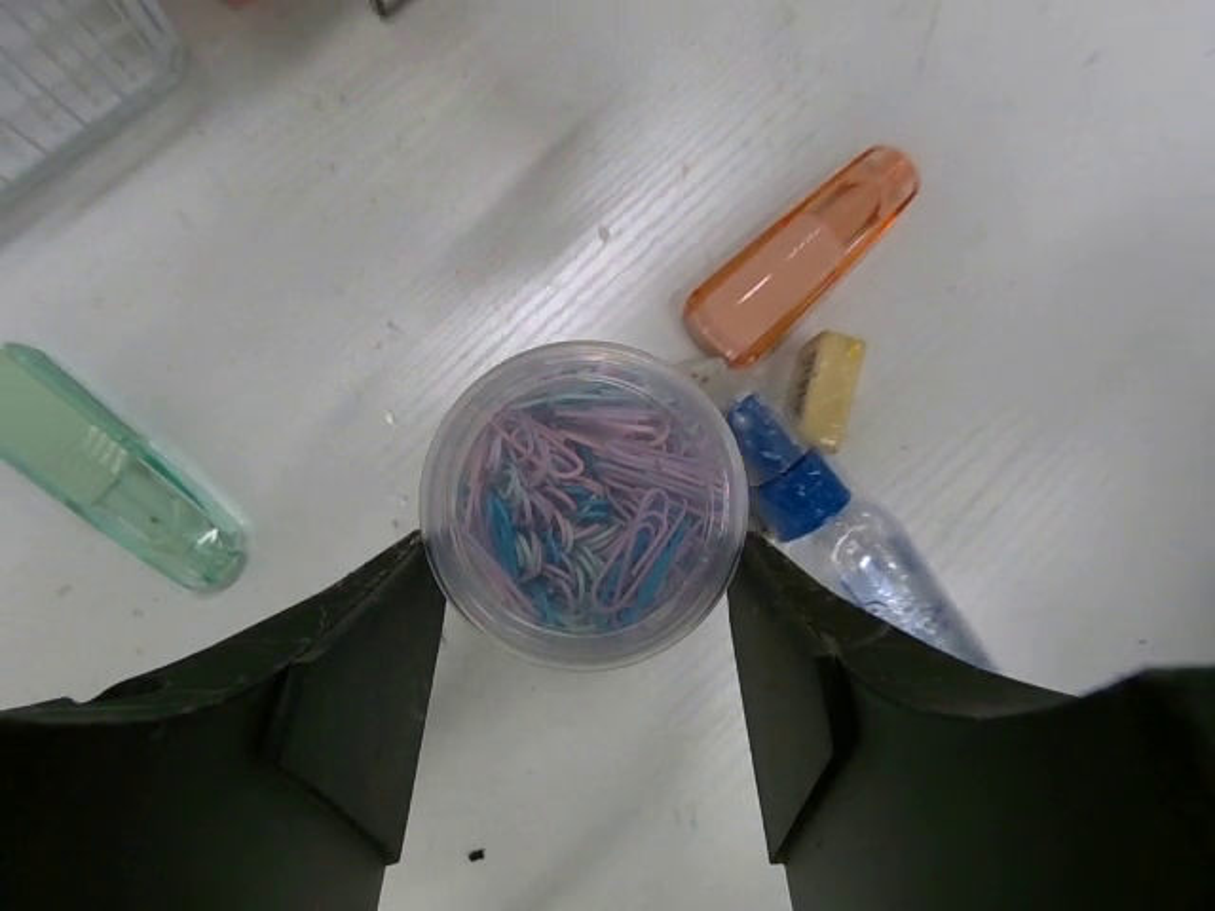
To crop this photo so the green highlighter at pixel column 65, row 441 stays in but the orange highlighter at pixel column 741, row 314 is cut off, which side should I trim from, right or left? right
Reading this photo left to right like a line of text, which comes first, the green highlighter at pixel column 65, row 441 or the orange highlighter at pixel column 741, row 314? the green highlighter
